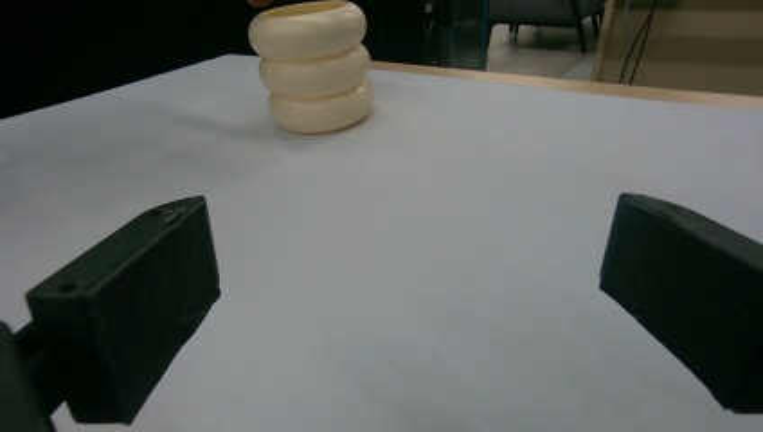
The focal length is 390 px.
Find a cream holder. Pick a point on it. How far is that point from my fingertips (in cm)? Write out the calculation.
Where the fingertips would meet: pixel (411, 245), depth ≈ 11.2 cm
Cream holder: pixel (306, 35), depth ≈ 31.0 cm
Ahead = object depth - fingertip depth = 31.0 - 11.2 = 19.8 cm
Right of the fingertips ≈ -6.7 cm
Down from the fingertips ≈ -15.3 cm
Total distance = √(ahead² + right² + down²) = √(19.8² + (-6.7)² + (-15.3)²) = 25.9 cm
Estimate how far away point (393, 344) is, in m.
0.168
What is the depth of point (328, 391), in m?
0.154
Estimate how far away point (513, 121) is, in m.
0.344
